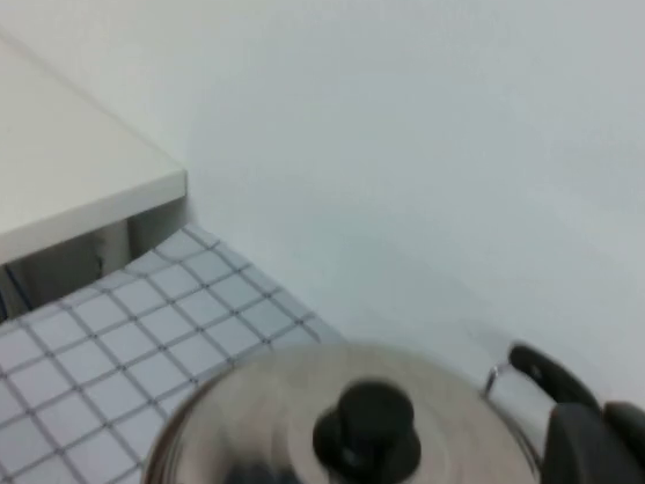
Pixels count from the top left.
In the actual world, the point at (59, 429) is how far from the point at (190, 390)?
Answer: ~10.5 centimeters
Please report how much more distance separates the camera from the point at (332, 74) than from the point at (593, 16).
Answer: ~15.4 centimeters
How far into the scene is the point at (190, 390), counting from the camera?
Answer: ~58.4 centimeters
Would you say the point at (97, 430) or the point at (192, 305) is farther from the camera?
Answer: the point at (192, 305)
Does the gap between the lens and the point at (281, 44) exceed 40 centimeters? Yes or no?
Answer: yes
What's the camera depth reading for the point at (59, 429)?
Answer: ~54.0 centimeters
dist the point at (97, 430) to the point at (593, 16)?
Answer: ~44.8 centimeters
